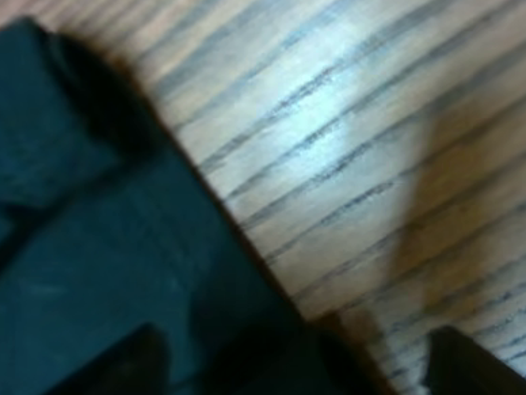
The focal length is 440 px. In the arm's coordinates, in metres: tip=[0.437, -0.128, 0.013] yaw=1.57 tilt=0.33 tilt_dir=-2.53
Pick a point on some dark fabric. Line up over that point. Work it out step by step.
Dark fabric: at (65, 245)
Going straight down, the gripper lands at: (307, 317)
Gap right in the picture: about -0.068 m
Gap up in the picture: about 0.015 m
Picture right, in the arm's axes = (cos(yaw), sin(yaw)) = (cos(1.57), sin(1.57)) = (0.001, 1.000)
Picture up, in the arm's axes = (-sin(yaw), cos(yaw)) = (-1.000, 0.001)
Move = gap right * picture right + gap up * picture up = -0.068 * (0.001, 1.000) + 0.015 * (-1.000, 0.001) = (-0.015, -0.068) m
New position = tip + move = (0.437, -0.128) + (-0.015, -0.068) = (0.422, -0.196) m
Length of the move = sqrt((-0.015)^2 + (-0.068)^2) = 0.070 m
Lined up before moving (within 0.02 m)? 0.070 >= 0.02, so no
